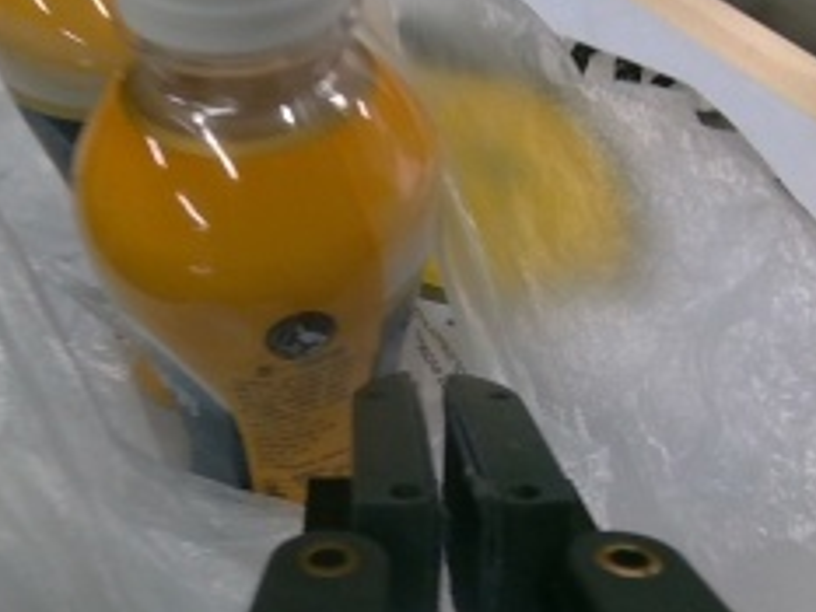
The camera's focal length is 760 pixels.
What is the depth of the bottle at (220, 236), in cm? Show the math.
Actual size ≈ 5.2 cm
Edge pixels: (89, 236), (436, 236)
Size in pixels = 436 − 89 = 347 px
Distance from the camera = focal length × actual size / size in pixels = 760 × 5.2 / 347 = 11.4 cm
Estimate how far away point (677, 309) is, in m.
0.234
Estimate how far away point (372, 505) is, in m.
0.078
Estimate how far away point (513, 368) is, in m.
0.214
